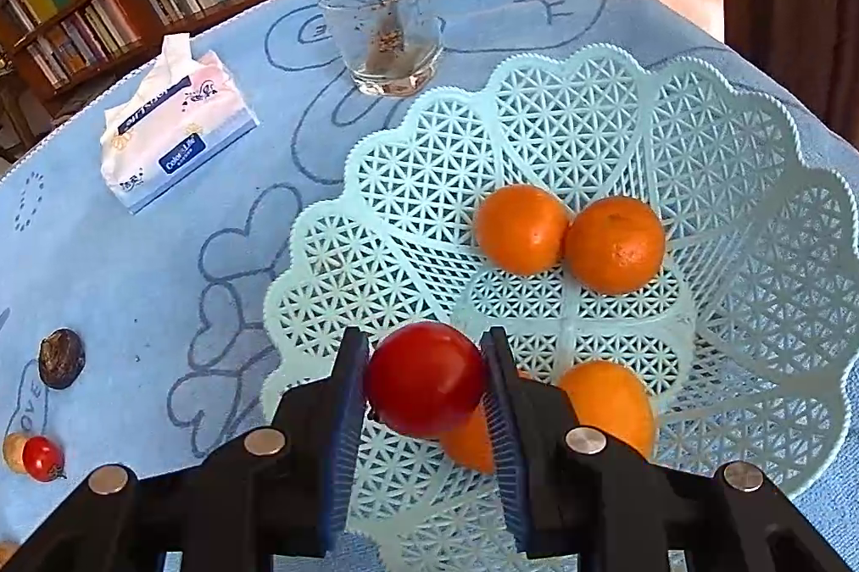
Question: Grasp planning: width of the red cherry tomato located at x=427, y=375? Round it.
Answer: The red cherry tomato located at x=427, y=375 is roughly 3 cm across.

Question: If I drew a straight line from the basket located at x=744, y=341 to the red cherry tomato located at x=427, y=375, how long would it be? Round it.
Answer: The Euclidean distance from the basket located at x=744, y=341 to the red cherry tomato located at x=427, y=375 measures 13 cm.

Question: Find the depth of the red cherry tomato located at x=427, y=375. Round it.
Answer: From where the picture was taken, the red cherry tomato located at x=427, y=375 is about 10 cm away.

